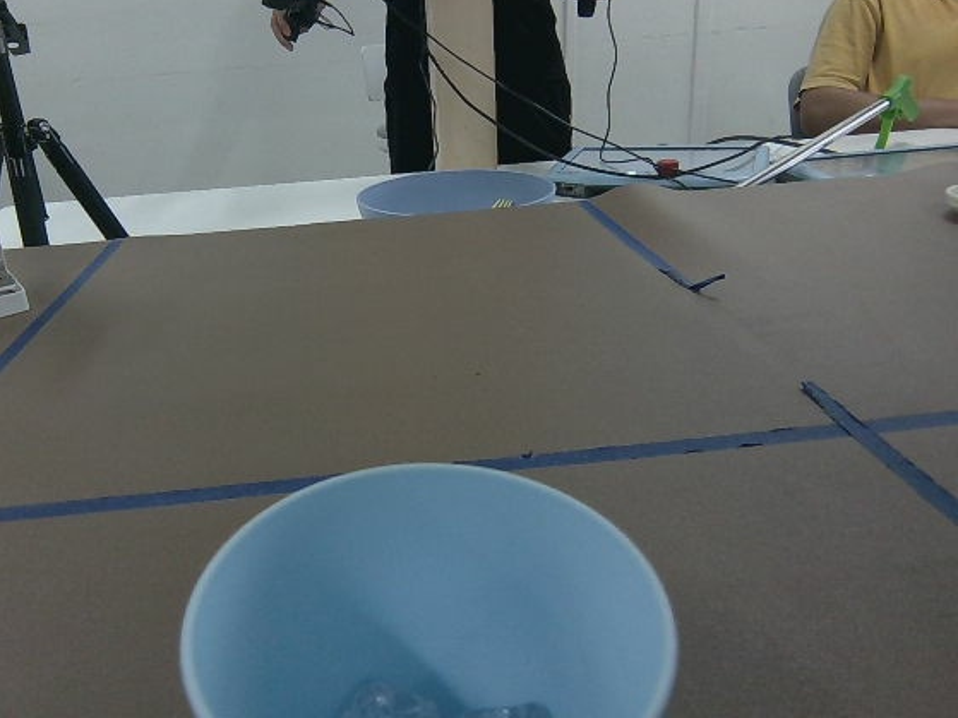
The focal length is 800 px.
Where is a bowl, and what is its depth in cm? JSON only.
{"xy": [446, 191], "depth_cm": 86.9}
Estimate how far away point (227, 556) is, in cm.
17.6
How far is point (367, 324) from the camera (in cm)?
46.7
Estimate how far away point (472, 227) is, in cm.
64.1
